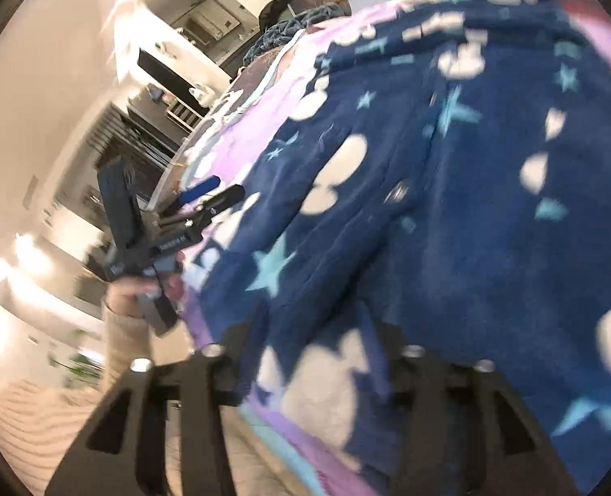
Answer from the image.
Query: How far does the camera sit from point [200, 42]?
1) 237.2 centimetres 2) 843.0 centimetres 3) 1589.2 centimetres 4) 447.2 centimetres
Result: 1)
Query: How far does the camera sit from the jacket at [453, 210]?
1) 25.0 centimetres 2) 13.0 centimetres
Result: 2)
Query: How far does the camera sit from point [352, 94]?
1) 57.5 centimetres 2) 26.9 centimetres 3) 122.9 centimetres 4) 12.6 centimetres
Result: 2)
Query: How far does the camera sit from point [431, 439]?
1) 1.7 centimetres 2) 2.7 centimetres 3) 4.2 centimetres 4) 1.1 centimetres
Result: 3)
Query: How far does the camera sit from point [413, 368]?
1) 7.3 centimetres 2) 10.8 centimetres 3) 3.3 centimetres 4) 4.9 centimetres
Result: 1)
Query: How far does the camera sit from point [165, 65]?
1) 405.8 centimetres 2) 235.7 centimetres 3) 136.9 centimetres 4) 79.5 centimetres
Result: 2)
